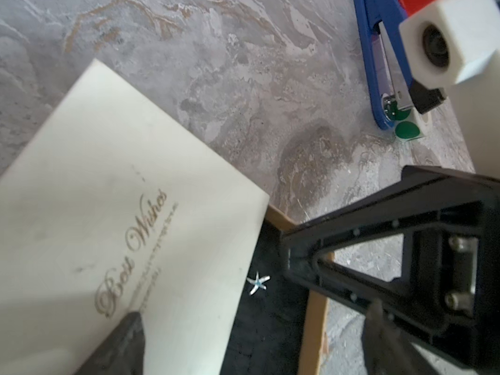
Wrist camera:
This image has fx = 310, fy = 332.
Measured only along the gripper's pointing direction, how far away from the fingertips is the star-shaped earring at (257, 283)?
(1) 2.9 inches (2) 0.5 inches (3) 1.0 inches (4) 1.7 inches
(4) 1.7 inches
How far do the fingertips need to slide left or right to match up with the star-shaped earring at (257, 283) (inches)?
right by 0.1 inches
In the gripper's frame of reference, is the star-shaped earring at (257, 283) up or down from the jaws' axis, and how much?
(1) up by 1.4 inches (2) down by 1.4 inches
(2) down by 1.4 inches
